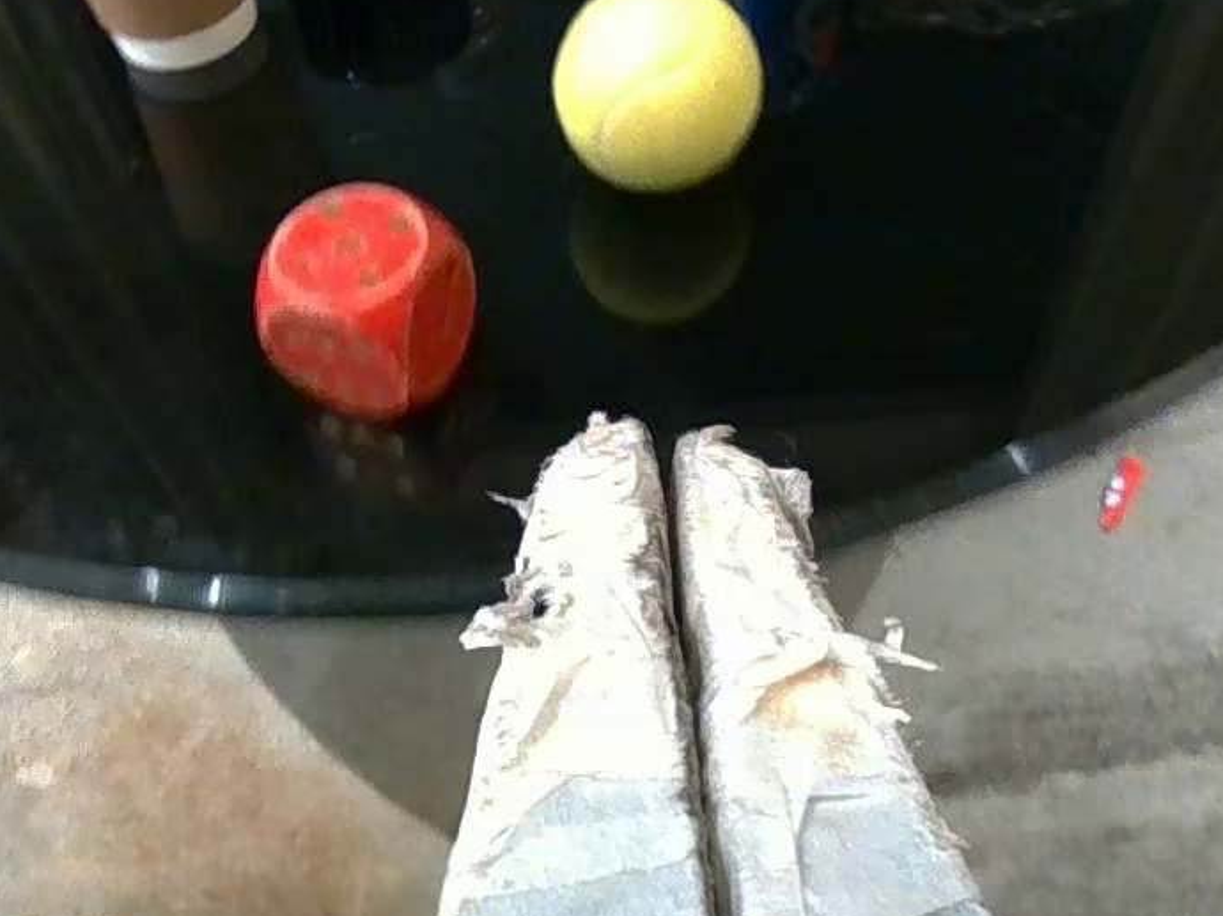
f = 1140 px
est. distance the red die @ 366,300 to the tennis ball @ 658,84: 11.4 cm
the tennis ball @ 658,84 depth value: 34.1 cm
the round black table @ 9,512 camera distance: 34.2 cm
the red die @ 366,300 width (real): 6.3 cm
